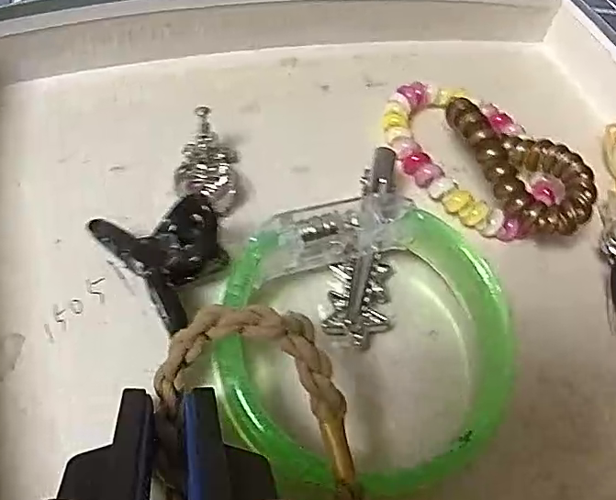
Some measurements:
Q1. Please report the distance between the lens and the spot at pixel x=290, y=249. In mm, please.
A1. 140mm.

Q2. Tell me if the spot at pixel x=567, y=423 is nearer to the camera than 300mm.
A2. Yes.

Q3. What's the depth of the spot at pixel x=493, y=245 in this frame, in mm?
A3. 176mm.

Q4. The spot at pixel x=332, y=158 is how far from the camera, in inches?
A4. 7.3in.

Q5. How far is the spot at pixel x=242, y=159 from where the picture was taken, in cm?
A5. 17.8cm.

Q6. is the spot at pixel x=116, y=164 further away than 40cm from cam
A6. No.

